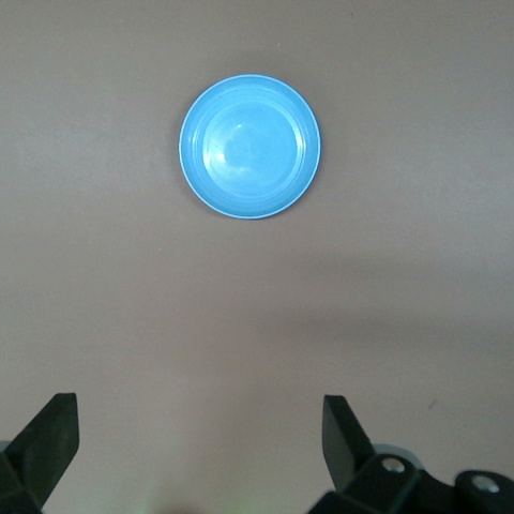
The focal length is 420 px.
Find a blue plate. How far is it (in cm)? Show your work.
Position in the image: (250, 146)
Endpoints: (217, 82), (281, 210)
Apparent size = √((281 − 217)² + (210 − 82)²) = 143 px
Real size ≈ 20.0 cm
Depth = focal length × real size ÷ apparent size = 420 × 20.0 ÷ 143 = 58.7 cm
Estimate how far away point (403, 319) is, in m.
0.642
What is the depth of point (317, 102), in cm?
59.9
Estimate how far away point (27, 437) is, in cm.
11.8
